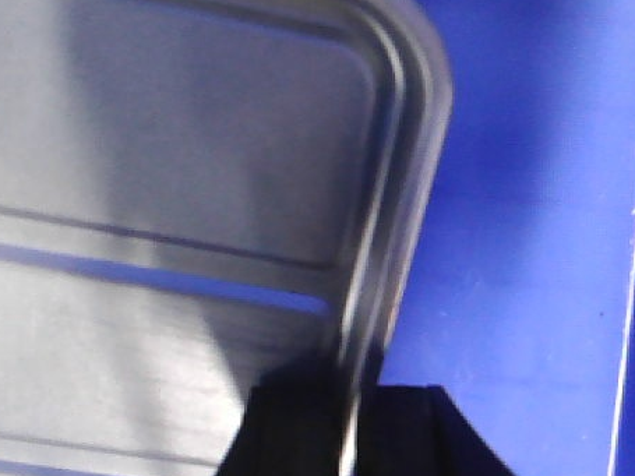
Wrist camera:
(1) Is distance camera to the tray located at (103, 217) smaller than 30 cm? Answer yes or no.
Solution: yes
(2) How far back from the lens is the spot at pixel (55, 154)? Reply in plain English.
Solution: In camera coordinates, the spot at pixel (55, 154) has a depth of 10.9 cm.
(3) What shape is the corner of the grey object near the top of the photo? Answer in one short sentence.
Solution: The corner is rounded.
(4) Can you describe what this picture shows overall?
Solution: This is a blurry close-up of a grey, tray-like object with a raised rim, set against a blue background. Dark shapes that look like part of a gripper reach in from the bottom, and soft shadows fall across the scene.
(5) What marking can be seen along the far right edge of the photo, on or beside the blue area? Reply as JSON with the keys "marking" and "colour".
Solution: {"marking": "a thin line", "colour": "white"}
